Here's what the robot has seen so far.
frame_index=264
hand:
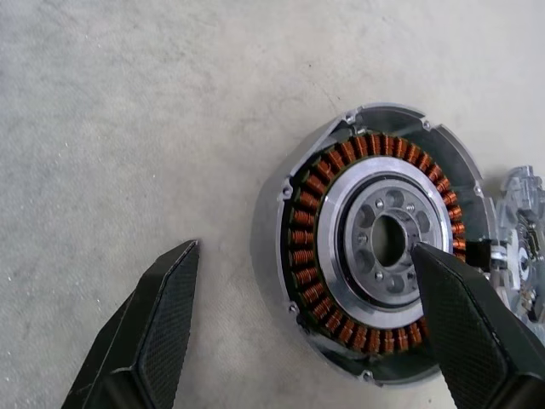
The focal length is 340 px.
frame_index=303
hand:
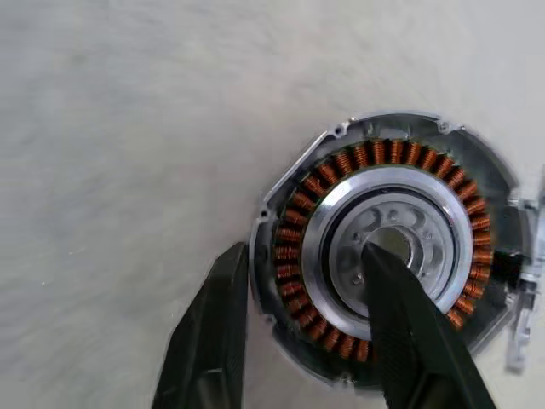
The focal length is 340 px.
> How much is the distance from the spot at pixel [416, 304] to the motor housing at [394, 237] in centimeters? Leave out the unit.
3.4
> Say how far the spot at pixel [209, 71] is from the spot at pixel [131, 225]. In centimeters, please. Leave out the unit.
5.9
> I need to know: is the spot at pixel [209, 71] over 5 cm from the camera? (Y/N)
Y
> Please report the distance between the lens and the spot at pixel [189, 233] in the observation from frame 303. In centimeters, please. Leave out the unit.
11.2
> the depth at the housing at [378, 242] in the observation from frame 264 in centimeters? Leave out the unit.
11.4
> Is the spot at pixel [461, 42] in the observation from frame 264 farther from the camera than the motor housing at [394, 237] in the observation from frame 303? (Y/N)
Y
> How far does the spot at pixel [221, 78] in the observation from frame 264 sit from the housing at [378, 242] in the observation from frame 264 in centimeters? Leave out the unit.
7.9
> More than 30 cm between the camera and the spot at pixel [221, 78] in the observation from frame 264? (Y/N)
N
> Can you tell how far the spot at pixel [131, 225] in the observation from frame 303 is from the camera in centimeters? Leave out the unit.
10.6
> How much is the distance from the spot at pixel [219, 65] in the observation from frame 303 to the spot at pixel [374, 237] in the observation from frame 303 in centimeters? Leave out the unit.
8.0
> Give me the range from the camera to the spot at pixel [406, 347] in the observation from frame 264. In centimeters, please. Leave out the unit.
11.0
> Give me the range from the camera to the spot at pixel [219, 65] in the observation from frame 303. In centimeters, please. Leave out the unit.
11.9
